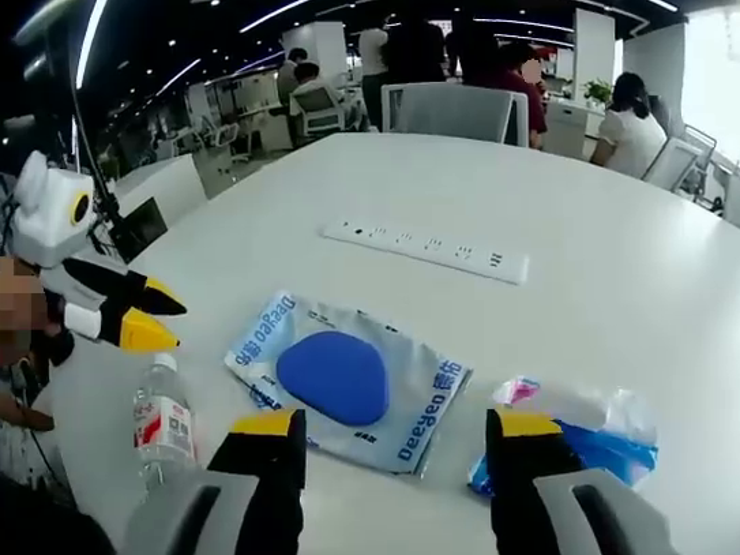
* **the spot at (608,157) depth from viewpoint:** 1.0 m
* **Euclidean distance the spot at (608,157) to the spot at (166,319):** 1.7 m
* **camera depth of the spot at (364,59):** 2.0 m
